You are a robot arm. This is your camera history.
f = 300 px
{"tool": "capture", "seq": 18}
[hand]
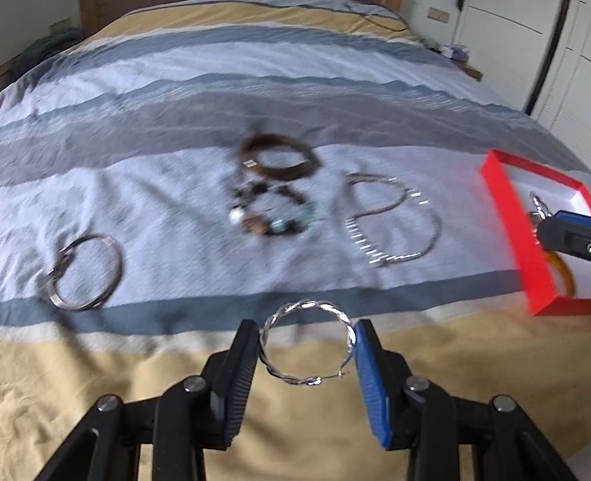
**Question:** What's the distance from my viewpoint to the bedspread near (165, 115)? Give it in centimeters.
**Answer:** around 35.2 centimetres

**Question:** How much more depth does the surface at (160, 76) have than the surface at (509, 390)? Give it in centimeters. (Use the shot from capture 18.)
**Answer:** around 32.4 centimetres

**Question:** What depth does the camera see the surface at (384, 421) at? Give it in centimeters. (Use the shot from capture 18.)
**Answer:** around 6.6 centimetres

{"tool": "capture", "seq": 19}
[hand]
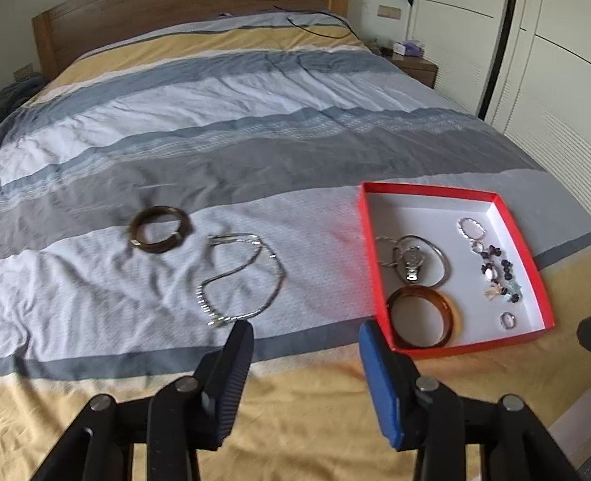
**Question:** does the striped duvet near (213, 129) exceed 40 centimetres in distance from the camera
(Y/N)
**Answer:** Y

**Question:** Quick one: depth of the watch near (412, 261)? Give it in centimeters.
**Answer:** around 31.1 centimetres

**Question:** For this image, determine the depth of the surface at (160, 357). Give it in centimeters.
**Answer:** around 24.0 centimetres

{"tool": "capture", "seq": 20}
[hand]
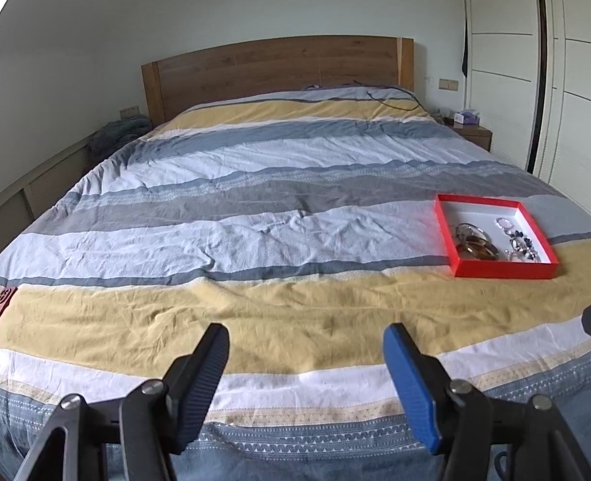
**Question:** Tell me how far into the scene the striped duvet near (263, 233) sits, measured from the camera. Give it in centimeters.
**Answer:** around 55.4 centimetres

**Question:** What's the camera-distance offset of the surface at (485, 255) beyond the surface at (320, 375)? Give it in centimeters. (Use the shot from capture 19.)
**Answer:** around 8.2 centimetres

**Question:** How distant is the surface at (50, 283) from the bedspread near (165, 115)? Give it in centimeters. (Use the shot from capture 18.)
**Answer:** around 26.5 centimetres

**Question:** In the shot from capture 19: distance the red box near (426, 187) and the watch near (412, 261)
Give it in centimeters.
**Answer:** around 10.2 centimetres

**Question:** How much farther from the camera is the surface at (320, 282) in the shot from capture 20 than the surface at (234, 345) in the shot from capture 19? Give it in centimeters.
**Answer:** 33.3 centimetres

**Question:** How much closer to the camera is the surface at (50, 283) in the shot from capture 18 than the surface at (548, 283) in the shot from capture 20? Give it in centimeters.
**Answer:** 17.9 centimetres

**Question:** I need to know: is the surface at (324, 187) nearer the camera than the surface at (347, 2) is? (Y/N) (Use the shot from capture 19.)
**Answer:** Y

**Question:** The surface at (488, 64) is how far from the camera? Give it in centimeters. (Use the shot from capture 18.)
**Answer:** around 129.1 centimetres

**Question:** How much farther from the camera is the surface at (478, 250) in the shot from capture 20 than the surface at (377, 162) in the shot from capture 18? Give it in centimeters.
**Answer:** 13.4 centimetres

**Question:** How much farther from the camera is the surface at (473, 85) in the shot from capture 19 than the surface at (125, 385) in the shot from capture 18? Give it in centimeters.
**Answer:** 109.1 centimetres

